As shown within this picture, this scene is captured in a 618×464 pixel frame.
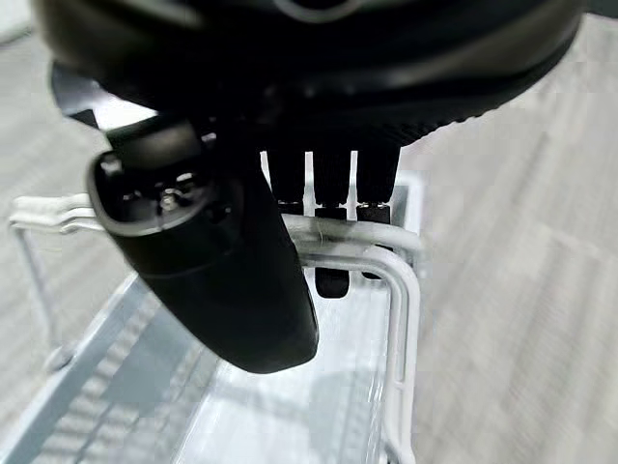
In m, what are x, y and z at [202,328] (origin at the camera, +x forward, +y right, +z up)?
(0.072, -0.026, -0.021)

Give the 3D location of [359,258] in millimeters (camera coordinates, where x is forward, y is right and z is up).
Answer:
(93, 16, -5)

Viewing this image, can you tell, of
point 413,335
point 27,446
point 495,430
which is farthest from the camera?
point 495,430

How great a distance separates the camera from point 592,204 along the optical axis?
76.5 centimetres

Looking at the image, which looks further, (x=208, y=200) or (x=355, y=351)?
(x=355, y=351)

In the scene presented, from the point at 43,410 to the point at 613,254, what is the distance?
3.364 feet

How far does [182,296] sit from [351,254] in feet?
0.17

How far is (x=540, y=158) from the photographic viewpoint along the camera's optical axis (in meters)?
0.88

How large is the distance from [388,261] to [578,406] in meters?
0.70

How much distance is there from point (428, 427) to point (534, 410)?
195mm

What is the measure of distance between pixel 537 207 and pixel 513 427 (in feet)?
1.83

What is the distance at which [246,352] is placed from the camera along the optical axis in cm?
7.9

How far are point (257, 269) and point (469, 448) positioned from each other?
64.5 centimetres

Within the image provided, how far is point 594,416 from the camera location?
20.13 inches

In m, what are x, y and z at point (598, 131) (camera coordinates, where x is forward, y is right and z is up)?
(0.913, 0.922, 0.350)

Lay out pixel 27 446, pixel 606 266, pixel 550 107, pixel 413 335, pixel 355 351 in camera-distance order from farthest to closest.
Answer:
pixel 550 107
pixel 606 266
pixel 355 351
pixel 27 446
pixel 413 335

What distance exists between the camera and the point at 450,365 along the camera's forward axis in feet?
1.91

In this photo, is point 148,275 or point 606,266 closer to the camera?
point 148,275

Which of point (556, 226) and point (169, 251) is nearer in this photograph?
point (169, 251)

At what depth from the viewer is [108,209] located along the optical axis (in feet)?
0.20

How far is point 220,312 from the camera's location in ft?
0.23

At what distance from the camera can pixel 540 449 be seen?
0.50 metres

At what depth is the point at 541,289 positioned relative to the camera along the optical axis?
0.65m
